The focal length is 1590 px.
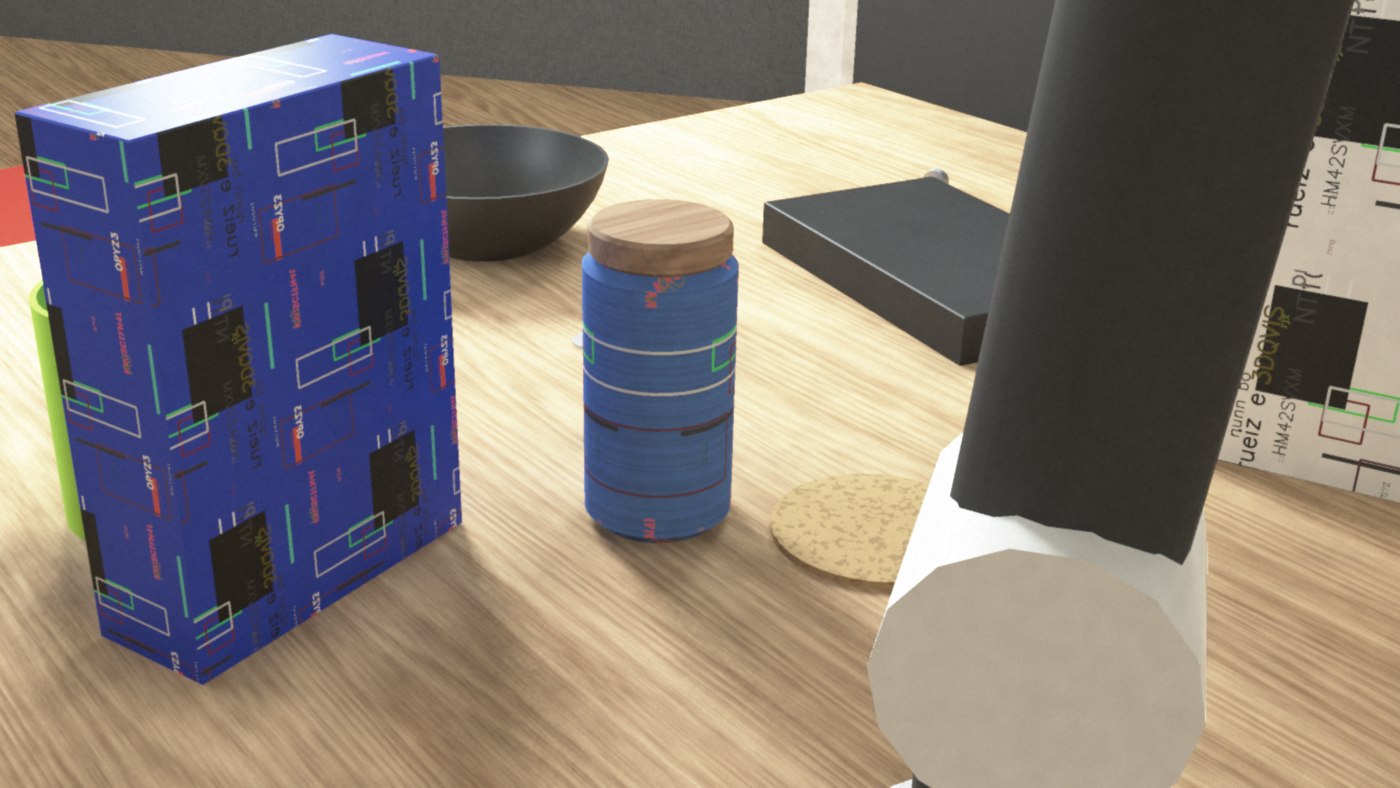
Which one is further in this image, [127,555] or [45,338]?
[45,338]

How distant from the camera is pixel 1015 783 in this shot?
1.385ft

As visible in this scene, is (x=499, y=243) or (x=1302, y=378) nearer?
(x=1302, y=378)

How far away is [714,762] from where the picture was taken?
59.5 cm

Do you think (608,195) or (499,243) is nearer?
(499,243)

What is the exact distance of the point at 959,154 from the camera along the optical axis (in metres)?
1.31

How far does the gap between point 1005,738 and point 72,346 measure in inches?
14.89

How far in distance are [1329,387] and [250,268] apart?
515 millimetres

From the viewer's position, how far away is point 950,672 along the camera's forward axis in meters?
0.41

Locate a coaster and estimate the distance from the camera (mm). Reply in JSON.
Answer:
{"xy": [849, 527], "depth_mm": 747}

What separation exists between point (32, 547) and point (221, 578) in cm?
15.2

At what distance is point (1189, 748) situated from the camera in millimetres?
403

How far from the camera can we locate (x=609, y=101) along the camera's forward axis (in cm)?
423.3

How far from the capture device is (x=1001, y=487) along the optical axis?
410mm

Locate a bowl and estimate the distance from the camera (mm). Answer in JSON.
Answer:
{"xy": [512, 173], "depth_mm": 1148}

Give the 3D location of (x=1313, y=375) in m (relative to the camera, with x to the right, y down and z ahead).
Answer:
(0.303, -0.009, 0.785)

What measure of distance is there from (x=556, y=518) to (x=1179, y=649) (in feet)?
1.34

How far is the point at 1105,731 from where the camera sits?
0.41m

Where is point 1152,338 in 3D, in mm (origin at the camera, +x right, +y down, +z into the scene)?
(107, -13, 377)
